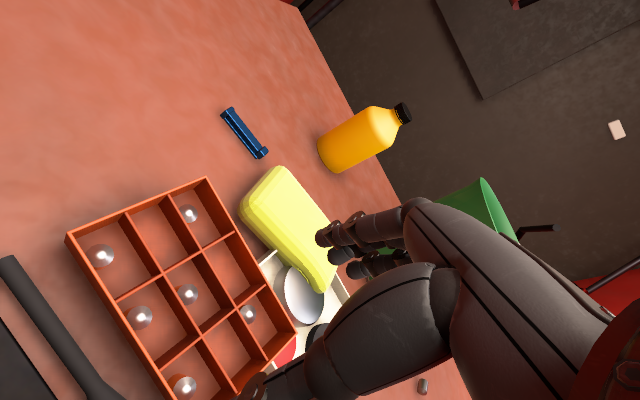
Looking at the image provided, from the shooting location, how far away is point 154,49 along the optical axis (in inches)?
18.79

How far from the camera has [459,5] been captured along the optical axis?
2.049m

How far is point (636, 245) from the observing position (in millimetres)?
2130

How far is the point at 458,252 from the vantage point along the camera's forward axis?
0.262 feet

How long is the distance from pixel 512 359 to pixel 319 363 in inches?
1.92

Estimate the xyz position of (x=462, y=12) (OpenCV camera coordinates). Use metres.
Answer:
(0.934, -1.229, 2.054)

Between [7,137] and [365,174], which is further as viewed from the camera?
[365,174]

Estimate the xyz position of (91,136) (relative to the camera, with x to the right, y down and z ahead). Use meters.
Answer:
(-0.259, -0.072, 0.355)

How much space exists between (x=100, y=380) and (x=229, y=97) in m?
0.461

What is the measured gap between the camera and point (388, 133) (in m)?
0.686

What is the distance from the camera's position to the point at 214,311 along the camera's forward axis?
366 mm

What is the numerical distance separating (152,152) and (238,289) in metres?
0.210

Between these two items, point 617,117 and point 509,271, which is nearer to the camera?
point 509,271

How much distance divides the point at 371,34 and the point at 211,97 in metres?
2.225

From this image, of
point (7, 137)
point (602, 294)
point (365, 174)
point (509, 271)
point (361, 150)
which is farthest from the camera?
point (602, 294)

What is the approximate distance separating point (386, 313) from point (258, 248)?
0.433 m

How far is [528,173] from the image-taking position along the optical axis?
225.7cm

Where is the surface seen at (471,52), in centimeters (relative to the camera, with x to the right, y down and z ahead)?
(101.8, -99.1, 210.5)

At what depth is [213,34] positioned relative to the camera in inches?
24.00

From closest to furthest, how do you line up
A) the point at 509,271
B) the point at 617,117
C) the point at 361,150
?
the point at 509,271 → the point at 361,150 → the point at 617,117

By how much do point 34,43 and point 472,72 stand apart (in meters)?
2.355

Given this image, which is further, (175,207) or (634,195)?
(634,195)

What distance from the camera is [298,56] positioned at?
885 millimetres
